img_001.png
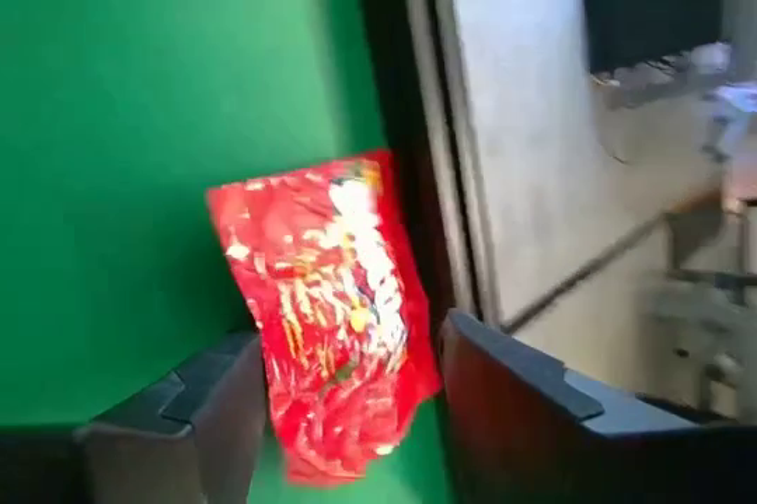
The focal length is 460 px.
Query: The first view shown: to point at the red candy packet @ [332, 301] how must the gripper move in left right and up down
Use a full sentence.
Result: To point right at the red candy packet @ [332, 301], I need to shift 0.007 meters left and 0.011 meters up.
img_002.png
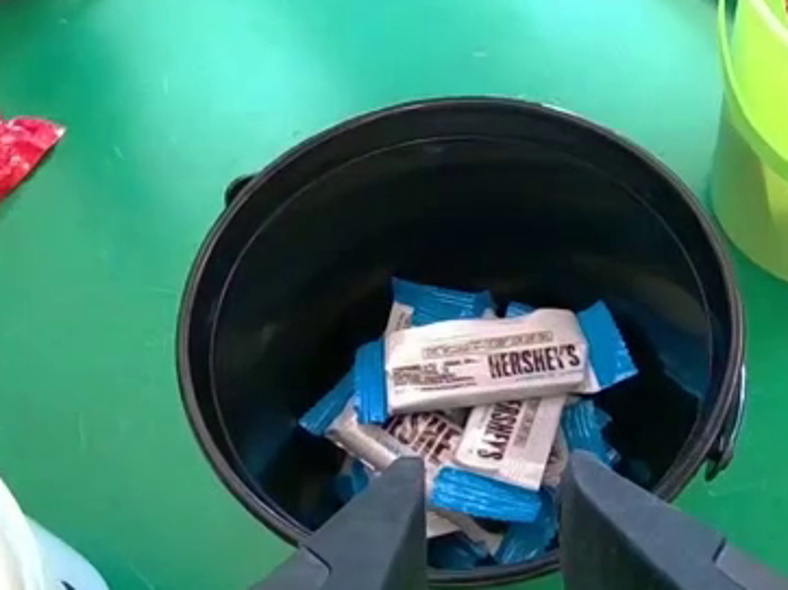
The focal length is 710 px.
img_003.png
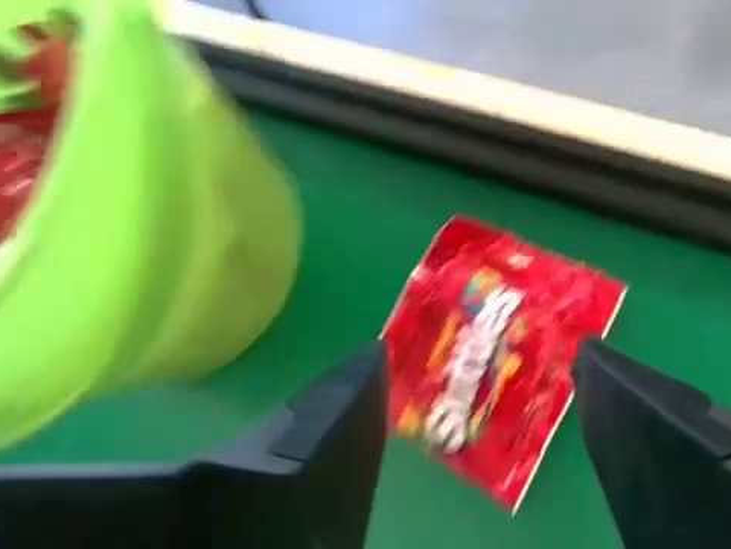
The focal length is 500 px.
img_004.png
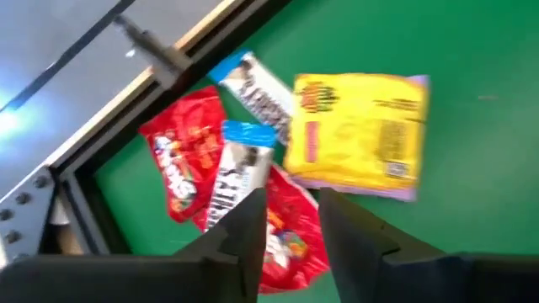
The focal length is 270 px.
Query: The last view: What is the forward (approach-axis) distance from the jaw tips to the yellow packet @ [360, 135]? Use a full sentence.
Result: Along the gripper's pointing direction, the yellow packet @ [360, 135] lies ahead of the fingertips by 0.065 meters.
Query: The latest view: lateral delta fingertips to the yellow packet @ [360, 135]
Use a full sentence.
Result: With respect to the gripper tips, the lateral displacement of the yellow packet @ [360, 135] is 0.044 meters right.
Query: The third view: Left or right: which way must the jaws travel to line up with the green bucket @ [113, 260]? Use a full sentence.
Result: The lateral correction needed for the green bucket @ [113, 260] is to the left.
